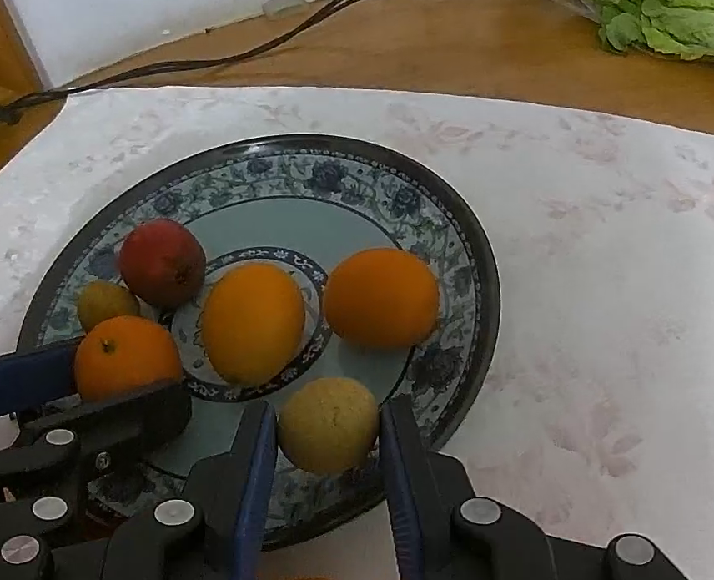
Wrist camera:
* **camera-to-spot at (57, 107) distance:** 365 mm
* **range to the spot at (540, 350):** 160 mm
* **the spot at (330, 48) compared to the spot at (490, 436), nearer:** the spot at (490, 436)
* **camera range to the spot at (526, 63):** 294 mm
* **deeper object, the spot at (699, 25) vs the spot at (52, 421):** the spot at (699, 25)
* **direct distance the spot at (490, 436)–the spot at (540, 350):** 35 mm
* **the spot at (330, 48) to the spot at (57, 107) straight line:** 237 mm
